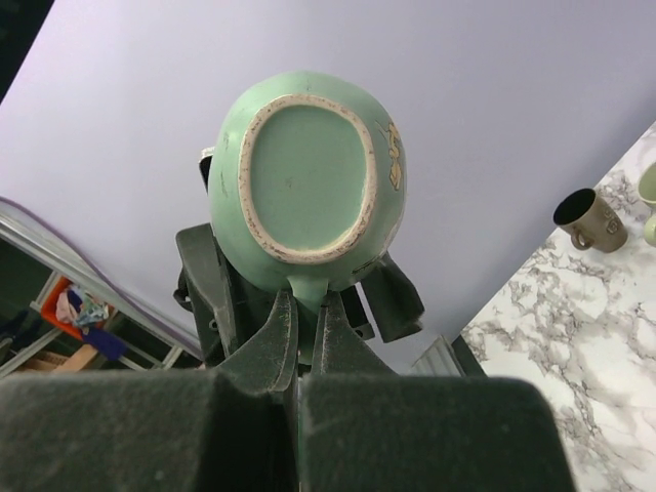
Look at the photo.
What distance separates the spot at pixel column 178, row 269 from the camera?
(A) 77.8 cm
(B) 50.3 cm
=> A
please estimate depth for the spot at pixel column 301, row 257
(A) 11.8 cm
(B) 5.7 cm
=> A
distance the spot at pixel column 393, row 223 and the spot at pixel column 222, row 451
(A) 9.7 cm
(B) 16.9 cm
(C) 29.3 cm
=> A
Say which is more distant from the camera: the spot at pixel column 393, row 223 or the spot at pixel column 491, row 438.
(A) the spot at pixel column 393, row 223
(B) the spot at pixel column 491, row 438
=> A
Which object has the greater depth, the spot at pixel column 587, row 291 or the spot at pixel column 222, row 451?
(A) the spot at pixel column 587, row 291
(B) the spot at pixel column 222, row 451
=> A
